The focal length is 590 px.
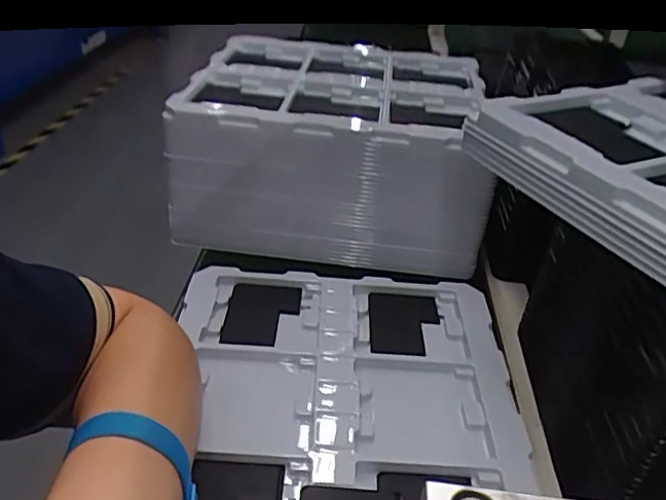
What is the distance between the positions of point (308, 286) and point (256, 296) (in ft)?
0.17

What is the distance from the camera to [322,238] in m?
0.62

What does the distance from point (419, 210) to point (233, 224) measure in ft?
0.65

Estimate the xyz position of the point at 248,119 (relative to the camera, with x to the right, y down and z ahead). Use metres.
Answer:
(-0.081, -0.125, 0.562)

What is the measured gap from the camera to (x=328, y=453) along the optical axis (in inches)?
15.90

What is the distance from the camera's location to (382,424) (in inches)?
18.73

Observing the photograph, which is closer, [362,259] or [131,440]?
[131,440]

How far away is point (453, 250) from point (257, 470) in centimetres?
32.3

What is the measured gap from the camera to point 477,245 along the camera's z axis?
2.041 feet

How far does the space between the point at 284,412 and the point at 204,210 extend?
0.875 feet

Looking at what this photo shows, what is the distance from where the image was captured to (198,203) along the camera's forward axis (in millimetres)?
624

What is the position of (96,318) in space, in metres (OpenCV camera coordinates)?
(-0.141, 0.041, 0.350)

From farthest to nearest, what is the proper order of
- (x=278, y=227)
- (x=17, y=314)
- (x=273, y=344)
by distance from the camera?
(x=278, y=227) > (x=273, y=344) > (x=17, y=314)

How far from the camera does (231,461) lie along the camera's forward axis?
39.8cm

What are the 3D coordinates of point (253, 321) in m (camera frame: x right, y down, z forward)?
(-0.070, 0.063, 0.515)

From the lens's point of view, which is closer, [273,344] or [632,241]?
[632,241]

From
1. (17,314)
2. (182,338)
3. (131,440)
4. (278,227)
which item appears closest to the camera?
(131,440)

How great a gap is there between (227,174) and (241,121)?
0.224 feet

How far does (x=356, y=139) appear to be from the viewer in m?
0.57

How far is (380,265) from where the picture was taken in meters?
0.61

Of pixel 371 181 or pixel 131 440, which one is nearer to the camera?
pixel 131 440

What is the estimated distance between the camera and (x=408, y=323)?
536mm

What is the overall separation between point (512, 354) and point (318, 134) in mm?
272
